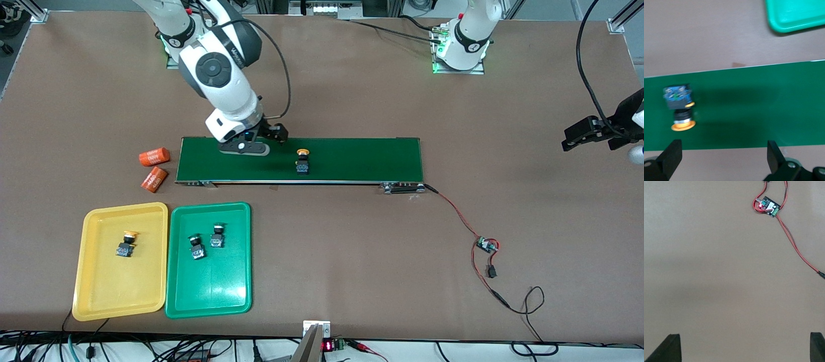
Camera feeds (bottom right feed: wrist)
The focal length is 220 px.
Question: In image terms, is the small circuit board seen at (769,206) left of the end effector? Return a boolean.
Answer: false

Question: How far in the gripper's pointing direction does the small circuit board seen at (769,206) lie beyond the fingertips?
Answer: I'd say 415 mm.

